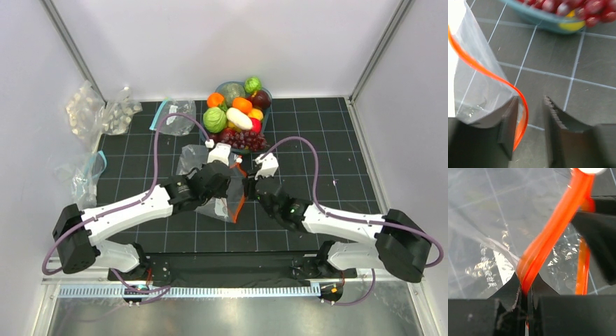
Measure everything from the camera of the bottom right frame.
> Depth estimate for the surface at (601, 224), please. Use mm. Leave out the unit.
143
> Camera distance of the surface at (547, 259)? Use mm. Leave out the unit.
313
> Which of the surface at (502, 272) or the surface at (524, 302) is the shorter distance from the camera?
surface at (524, 302)
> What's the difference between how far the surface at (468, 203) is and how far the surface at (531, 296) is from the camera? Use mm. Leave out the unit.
210
